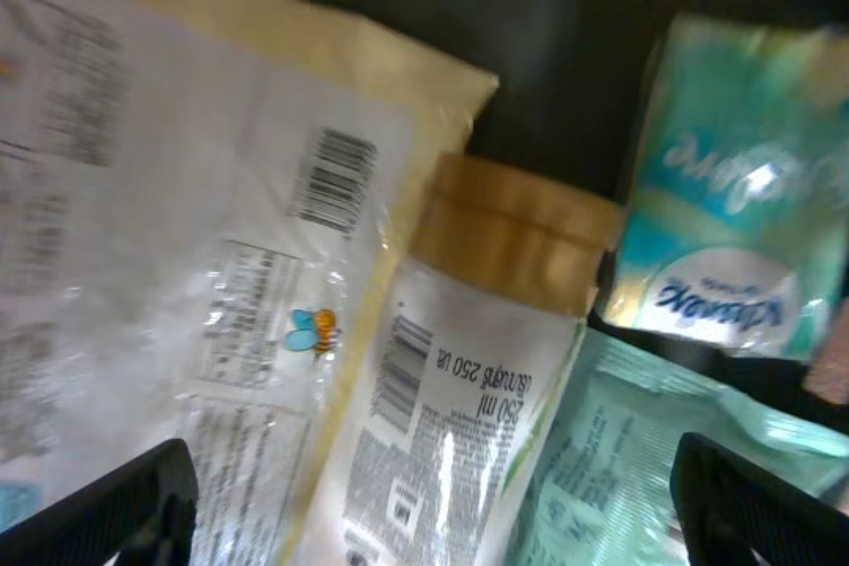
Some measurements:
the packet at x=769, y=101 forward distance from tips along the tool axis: 4.9 centimeters
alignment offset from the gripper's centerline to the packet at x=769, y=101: 7.5 centimeters to the right; 5.9 centimeters up
